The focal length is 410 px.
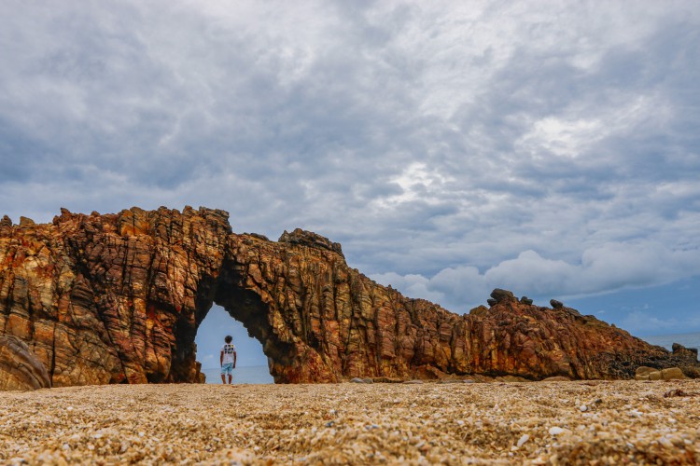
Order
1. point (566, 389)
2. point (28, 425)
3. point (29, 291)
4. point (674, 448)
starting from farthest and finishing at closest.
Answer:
point (29, 291) > point (566, 389) > point (28, 425) > point (674, 448)

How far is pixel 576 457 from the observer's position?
21.1ft

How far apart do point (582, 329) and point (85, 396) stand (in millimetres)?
54194

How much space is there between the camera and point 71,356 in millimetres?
30766

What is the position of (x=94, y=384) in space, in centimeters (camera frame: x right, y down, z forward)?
(-1911, 1135, 3052)

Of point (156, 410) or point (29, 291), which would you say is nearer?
point (156, 410)

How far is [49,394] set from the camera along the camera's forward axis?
20.2m

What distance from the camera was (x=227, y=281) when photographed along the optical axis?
154ft

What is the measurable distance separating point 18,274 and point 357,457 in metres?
37.3

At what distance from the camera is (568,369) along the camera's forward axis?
145 ft

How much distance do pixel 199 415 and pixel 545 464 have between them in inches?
391

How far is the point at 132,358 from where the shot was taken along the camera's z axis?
1341 inches

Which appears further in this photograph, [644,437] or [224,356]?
[224,356]

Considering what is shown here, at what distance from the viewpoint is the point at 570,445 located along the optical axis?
22.0ft

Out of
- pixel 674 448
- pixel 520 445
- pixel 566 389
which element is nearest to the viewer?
pixel 674 448

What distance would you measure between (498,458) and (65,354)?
34.0m

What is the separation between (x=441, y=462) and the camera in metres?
6.46

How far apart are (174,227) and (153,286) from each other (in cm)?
777

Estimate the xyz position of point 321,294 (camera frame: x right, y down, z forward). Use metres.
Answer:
(-3.34, 7.18, 47.91)

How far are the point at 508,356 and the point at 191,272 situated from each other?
1392 inches

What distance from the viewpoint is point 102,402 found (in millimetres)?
17438

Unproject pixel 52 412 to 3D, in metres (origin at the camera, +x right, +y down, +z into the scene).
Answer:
(-9.50, 5.74, 13.02)

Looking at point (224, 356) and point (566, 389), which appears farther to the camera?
point (224, 356)
